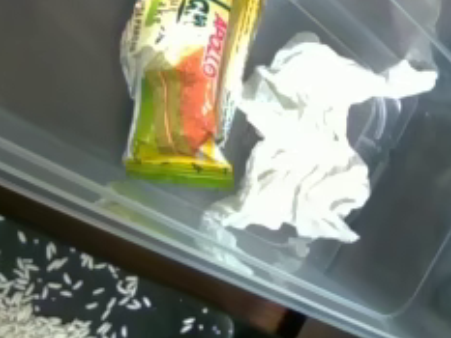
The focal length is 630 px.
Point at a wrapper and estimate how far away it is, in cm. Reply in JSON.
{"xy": [202, 55], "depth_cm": 25.3}
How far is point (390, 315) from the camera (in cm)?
30.2
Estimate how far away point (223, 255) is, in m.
0.327
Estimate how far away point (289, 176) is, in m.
0.317
